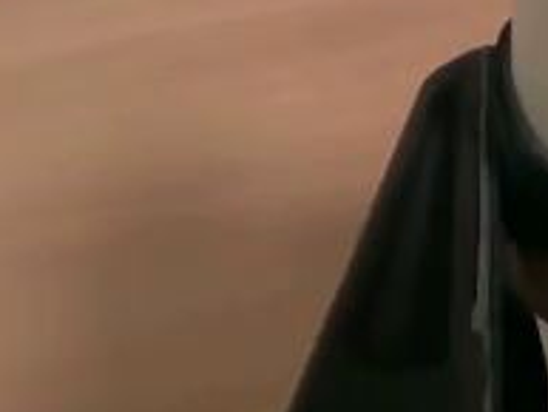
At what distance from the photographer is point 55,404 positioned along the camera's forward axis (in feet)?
1.363

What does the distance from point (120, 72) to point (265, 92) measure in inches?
3.24

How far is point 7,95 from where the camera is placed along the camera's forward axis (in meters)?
0.537

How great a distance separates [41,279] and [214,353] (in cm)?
9.2

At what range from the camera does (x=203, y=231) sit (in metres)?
0.458

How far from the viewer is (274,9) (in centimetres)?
55.0

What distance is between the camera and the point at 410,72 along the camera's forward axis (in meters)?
0.499

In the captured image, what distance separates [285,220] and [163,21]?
16.9 cm

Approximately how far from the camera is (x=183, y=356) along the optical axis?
0.419 metres

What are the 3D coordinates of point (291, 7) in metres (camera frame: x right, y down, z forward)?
(0.010, -0.117, 0.550)

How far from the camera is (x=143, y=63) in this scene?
53.8 cm

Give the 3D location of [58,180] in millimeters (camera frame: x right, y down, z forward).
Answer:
(-103, -14, 493)

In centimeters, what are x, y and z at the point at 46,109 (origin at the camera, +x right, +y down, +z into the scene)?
(-11.6, -5.2, 52.6)

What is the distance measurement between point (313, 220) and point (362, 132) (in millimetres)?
59

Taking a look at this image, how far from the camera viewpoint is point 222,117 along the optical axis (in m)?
0.502

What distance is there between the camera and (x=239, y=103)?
506 millimetres
